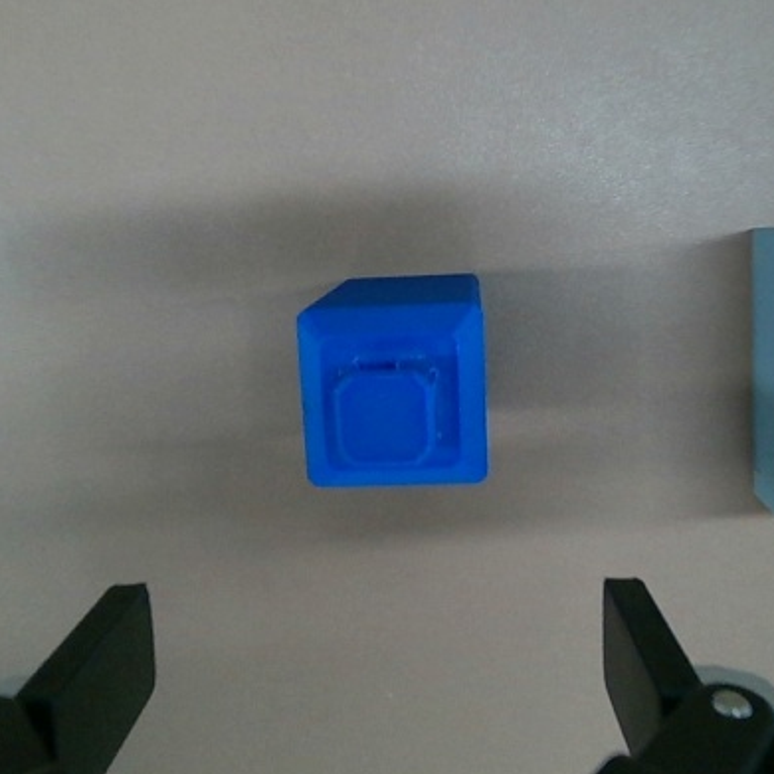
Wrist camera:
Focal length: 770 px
Operator: Distance the end effector must still advance to draw even with the blue block at (394, 383)? [centimetres]
Robot: Approx. 2.7 cm
Operator: which direction should the robot hand go, and how much, to face the blue block at (394, 383) straight on
[centimetres]
Robot: 0.1 cm right, 3.4 cm up
